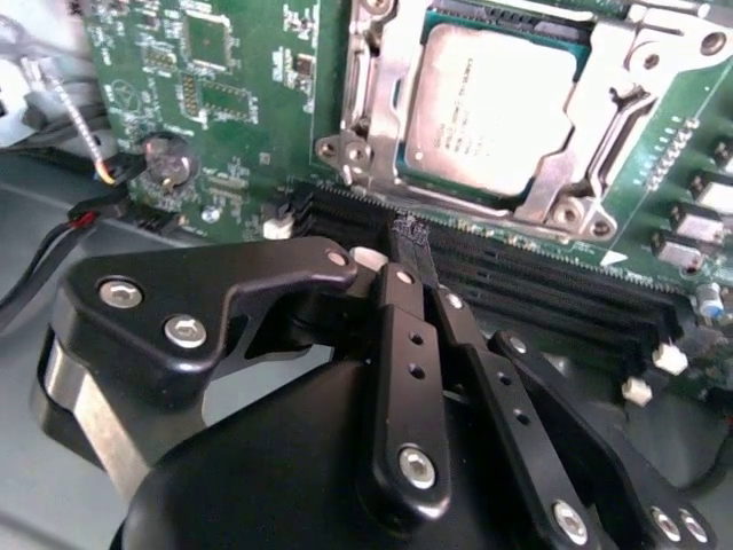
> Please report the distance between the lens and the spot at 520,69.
4.6 in.
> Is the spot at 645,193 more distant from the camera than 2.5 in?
Yes.
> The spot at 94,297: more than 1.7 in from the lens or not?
Yes.
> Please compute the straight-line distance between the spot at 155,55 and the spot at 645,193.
6.6 in.
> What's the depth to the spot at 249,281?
3.5 in.
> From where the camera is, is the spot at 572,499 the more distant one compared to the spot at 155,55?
No.
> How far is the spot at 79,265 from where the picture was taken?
2.9 in.
